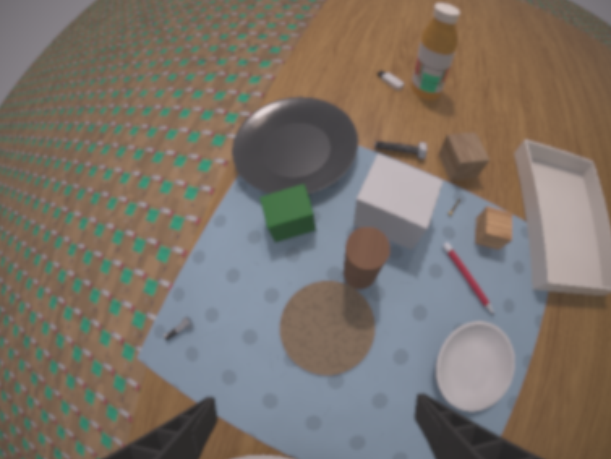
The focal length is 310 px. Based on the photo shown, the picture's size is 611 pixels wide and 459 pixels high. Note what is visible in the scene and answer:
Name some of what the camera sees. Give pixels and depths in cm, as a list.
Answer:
- cylinder (365, 257): 23.2 cm
- bowl (475, 365): 25.4 cm
- box (397, 201): 26.7 cm
- pen (469, 278): 28.5 cm
- coaster (328, 328): 28.5 cm
- block (289, 213): 29.2 cm

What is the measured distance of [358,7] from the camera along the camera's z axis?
511 mm

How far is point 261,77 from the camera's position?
1.572 meters

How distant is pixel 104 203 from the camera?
1364mm

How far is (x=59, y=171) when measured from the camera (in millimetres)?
1527

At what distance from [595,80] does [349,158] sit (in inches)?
26.35

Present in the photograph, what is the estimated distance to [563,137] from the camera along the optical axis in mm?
358

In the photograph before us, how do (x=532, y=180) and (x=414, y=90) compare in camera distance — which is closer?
(x=532, y=180)

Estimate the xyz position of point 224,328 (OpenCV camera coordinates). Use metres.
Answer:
(-0.084, 0.101, 0.298)

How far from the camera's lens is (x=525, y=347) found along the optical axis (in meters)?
0.256

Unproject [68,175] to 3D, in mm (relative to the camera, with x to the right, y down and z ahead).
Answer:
(-1460, -363, 1491)

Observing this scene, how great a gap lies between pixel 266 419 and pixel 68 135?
2310 mm

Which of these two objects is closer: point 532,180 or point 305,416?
point 305,416

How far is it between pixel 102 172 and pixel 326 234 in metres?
1.648

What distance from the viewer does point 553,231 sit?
0.298m

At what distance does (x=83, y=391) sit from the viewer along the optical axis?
1006 millimetres

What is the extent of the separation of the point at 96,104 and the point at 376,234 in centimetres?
233.4
